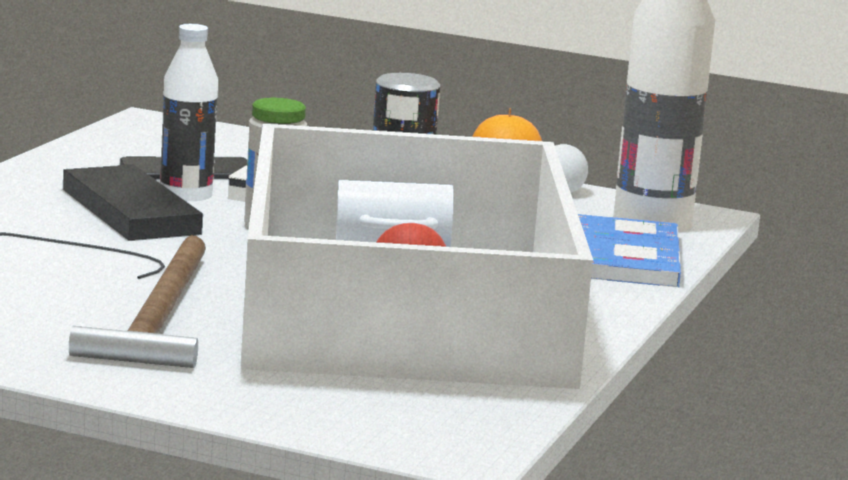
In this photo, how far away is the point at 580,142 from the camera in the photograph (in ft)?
19.63

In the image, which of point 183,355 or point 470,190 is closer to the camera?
point 183,355

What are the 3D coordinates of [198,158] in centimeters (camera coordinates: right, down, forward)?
(-24.4, -8.8, 248.8)

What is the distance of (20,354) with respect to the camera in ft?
6.60

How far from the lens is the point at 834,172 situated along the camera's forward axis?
5.88m

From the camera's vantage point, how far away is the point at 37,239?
232.6cm

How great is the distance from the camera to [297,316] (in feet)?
6.58

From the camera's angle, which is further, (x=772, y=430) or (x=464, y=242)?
(x=772, y=430)

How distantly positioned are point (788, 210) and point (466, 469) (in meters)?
3.77

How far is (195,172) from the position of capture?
2.49m

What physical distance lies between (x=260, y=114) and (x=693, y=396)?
2.03 m

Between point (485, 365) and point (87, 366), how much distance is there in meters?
0.35

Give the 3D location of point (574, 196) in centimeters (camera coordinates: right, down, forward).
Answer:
(17.2, -5.0, 263.5)

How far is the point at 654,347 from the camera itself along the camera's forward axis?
7.277ft

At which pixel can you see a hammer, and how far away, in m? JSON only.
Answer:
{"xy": [148, 321], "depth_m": 2.047}

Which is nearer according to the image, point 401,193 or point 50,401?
point 50,401

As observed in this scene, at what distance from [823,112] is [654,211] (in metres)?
4.12

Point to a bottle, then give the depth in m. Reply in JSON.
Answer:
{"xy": [189, 118], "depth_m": 2.472}

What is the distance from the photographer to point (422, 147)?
2367mm
